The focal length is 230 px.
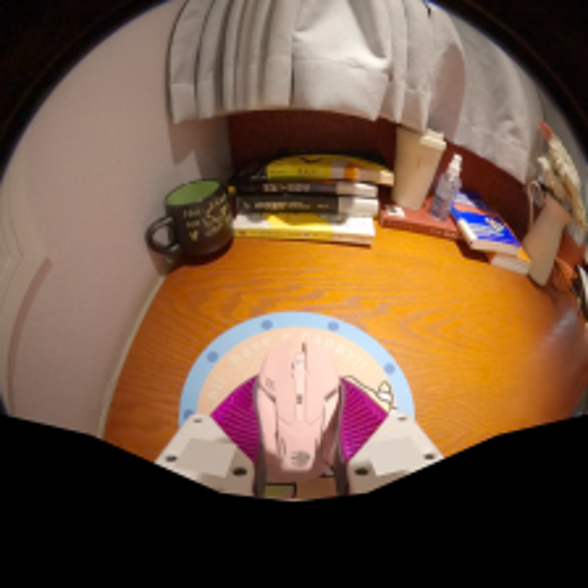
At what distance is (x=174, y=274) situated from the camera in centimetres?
29.9

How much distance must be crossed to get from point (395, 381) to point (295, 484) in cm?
13.2

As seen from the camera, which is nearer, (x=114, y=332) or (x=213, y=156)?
(x=114, y=332)

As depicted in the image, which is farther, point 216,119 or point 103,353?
point 216,119

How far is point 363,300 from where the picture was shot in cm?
26.3

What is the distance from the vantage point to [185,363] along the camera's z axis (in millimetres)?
213

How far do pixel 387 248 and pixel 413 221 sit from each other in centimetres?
8.2

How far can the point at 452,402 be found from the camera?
6.80 inches

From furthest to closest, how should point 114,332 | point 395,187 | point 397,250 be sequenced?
point 395,187
point 397,250
point 114,332

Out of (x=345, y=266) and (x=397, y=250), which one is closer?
(x=345, y=266)

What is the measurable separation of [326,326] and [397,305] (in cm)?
9.4

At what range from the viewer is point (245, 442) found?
0.270 feet

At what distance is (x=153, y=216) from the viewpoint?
251mm

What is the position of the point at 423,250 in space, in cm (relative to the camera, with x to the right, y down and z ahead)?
(20.9, -6.9, 32.4)

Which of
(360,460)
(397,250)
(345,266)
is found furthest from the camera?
(397,250)

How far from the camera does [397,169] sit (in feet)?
1.08

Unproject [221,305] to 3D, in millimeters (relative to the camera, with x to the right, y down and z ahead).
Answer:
(-85, 15, 261)

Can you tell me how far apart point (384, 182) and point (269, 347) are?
29.1 centimetres

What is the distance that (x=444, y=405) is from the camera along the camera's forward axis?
173 millimetres

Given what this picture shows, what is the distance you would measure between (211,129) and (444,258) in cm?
47.3

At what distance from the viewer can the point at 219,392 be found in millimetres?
193

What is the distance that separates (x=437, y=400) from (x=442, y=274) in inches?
7.55

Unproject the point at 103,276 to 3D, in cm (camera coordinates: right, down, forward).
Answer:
(-20.4, -1.7, 18.0)
